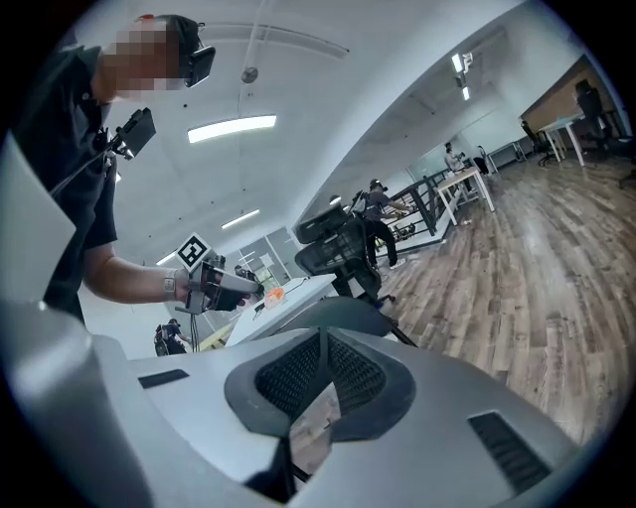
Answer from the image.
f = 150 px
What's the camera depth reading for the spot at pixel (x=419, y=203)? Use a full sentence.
From the lens, the spot at pixel (x=419, y=203) is about 6.8 ft away.
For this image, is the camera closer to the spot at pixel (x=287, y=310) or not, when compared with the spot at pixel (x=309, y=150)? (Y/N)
Y
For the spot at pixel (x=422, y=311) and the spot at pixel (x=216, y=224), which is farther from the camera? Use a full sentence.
Of the spot at pixel (x=422, y=311) and the spot at pixel (x=216, y=224), the one with the larger depth is the spot at pixel (x=216, y=224).
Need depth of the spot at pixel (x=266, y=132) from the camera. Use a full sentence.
From the viewpoint of this photo, the spot at pixel (x=266, y=132) is 8.4 ft away.
